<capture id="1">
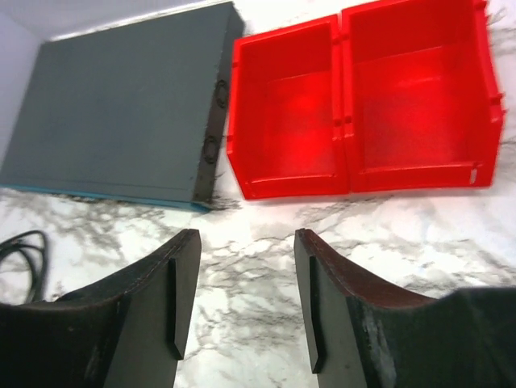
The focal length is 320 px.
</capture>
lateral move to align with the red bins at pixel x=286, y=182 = 3.5 cm right.
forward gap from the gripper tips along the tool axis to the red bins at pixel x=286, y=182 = 14.8 cm.
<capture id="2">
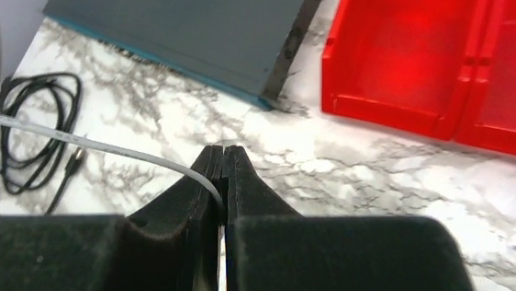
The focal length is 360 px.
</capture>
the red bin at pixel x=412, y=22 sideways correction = 19.2 cm right.
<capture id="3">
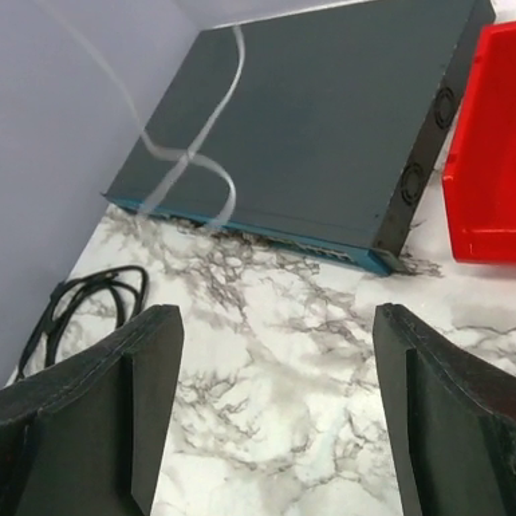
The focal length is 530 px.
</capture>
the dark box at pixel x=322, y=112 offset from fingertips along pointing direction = 37.0 cm.
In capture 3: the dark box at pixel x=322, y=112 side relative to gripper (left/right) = Right.
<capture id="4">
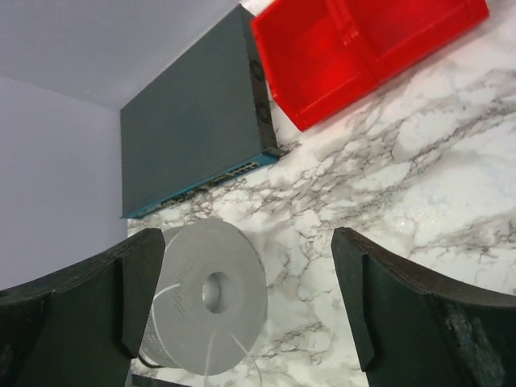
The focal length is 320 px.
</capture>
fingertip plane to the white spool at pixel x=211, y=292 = 10.4 cm.
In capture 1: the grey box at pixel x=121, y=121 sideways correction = 19.8 cm left.
